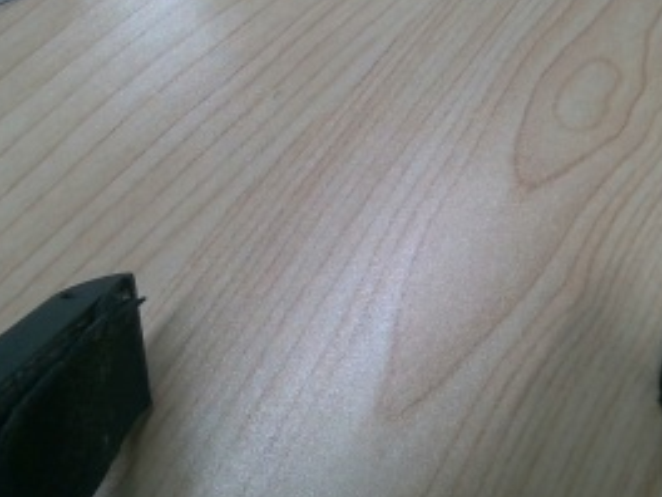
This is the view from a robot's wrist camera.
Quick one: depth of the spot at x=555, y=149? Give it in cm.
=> Estimated at 11.7 cm.
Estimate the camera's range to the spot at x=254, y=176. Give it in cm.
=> Roughly 11.5 cm from the viewpoint.
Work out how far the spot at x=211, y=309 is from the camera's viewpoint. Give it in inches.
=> Depth: 4.0 in.
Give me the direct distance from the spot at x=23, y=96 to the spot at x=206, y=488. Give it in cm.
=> Around 9.9 cm, point to point.
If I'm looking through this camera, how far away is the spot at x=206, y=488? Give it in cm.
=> Maybe 8.7 cm.
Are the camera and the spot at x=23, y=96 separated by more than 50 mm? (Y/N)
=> Y
